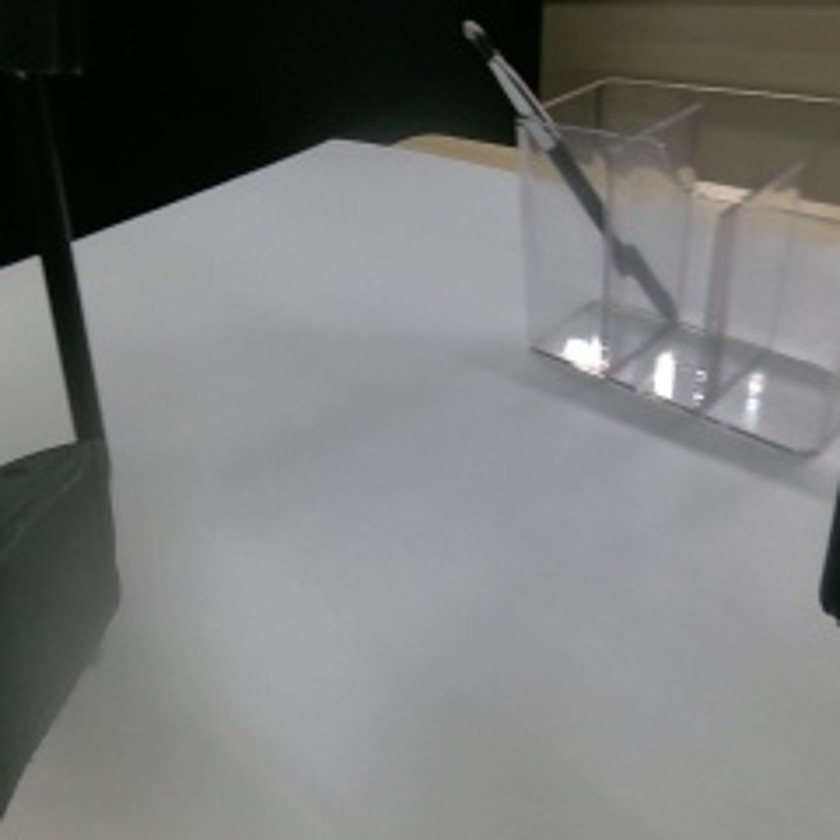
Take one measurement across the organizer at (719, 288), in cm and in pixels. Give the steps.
Actual size ≈ 11.8 cm
Edge pixels: (705, 418), (738, 94)
Apparent size = sqrt((738 - 705)^2 + (418 - 94)^2) = 326 px
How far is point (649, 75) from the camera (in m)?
1.483
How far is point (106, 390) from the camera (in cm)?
35.3
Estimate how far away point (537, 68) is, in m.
1.285
